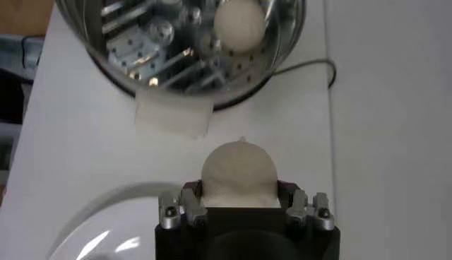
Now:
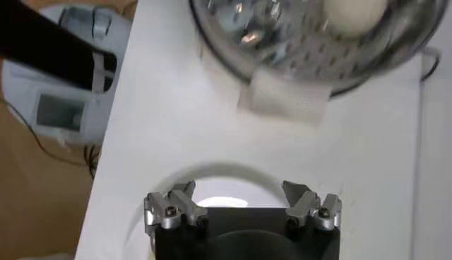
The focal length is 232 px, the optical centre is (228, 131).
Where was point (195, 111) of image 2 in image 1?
[113, 135]
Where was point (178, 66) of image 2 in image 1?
[93, 91]
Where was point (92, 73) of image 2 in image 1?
[22, 106]
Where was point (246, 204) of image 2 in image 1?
hidden
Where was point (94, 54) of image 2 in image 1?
[24, 85]
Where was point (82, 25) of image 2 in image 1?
[11, 56]
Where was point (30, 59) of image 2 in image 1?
out of view
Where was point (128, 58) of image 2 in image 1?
[38, 87]
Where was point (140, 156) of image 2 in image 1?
[55, 187]
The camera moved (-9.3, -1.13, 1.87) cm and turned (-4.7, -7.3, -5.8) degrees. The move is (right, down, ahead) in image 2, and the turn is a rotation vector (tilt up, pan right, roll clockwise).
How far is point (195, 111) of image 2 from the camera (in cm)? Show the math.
Match in image 1: (113, 135)
Lens distortion: small
With the camera's turn undone = (113, 135) rotated by (4.7, 7.3, 5.8) degrees = (149, 107)
Disparity in x = 149 - 195 = -46 px
Pixels from centre = 149 - 228 = -79 px
Depth = (focal length · move right - pixels from centre · move ahead) / disparity = (232 · (-9.3) - (-79) · 1.87) / (-46) = (-2157.6 - (-147.73)) / (-46) = -2009.87 / (-46) = 43.7 cm
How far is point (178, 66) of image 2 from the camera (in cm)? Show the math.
Match in image 1: (93, 91)
Lens distortion: small
With the camera's turn undone = (93, 91) rotated by (4.7, 7.3, 5.8) degrees = (133, 63)
Disparity in x = 133 - 178 = -45 px
Pixels from centre = 133 - 228 = -95 px
Depth = (focal length · move right - pixels from centre · move ahead) / disparity = (232 · (-9.3) - (-95) · 1.87) / (-45) = (-2157.6 - (-177.65)) / (-45) = -1979.95 / (-45) = 44.0 cm
